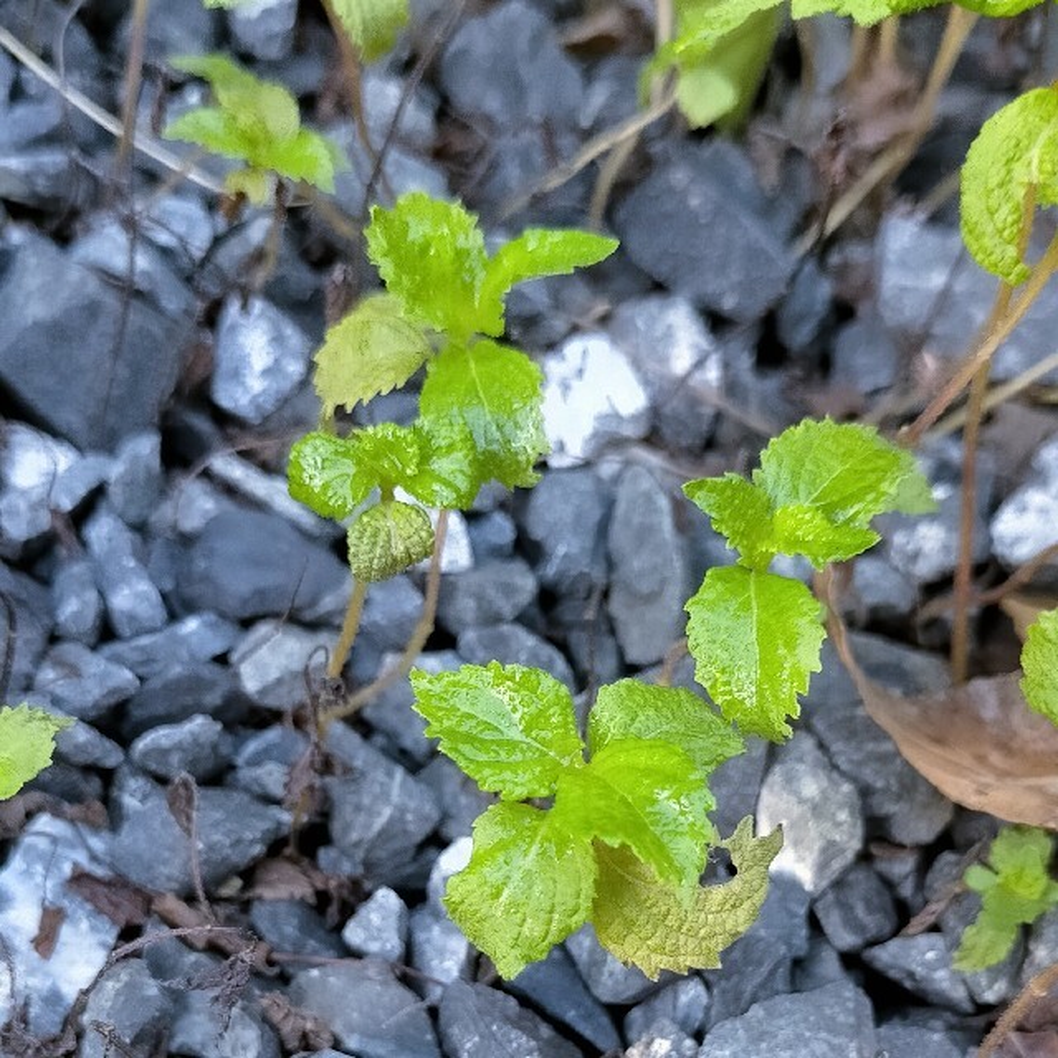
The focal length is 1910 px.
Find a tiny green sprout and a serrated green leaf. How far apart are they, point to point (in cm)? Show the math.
Tiny green sprout: at (590, 820), depth ≈ 32.8 cm
Serrated green leaf: at (668, 913), depth ≈ 34.9 cm
Offset in the image plane ≈ 2.5 cm
Depth offset = 34.9 − 32.8 = 2.1 cm
Distance = √(offset in the image plane² + depth offset²) = √(2.5² + 2.1²) = 3.3 cm
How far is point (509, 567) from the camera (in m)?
0.435
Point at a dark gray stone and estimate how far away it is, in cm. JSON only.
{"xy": [647, 569], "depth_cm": 43.2}
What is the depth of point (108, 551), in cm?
42.0
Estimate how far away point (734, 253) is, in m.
0.473
